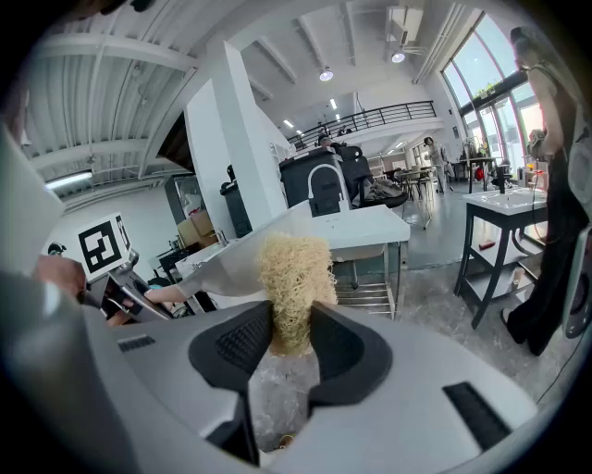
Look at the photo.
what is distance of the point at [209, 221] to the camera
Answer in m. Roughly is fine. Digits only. 1.6
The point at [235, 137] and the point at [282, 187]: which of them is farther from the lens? point at [282, 187]
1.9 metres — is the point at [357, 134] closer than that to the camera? No.
